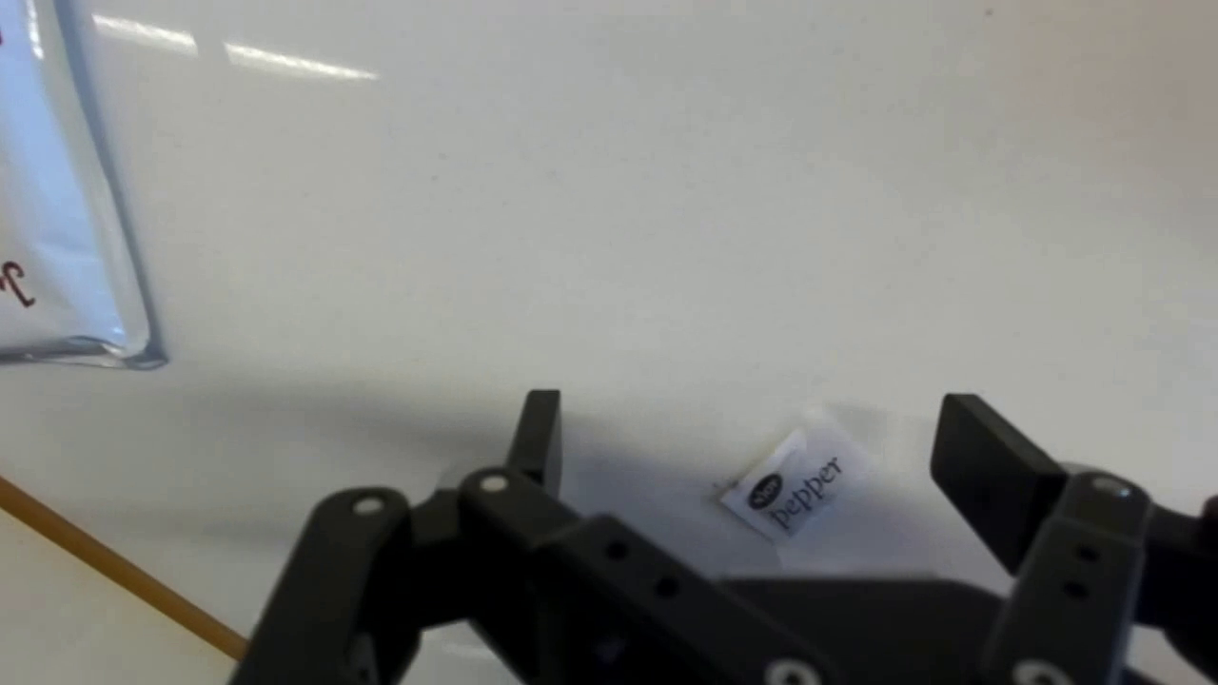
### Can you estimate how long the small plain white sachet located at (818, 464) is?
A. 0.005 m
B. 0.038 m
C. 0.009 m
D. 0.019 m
B

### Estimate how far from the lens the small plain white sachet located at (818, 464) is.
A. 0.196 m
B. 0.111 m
A

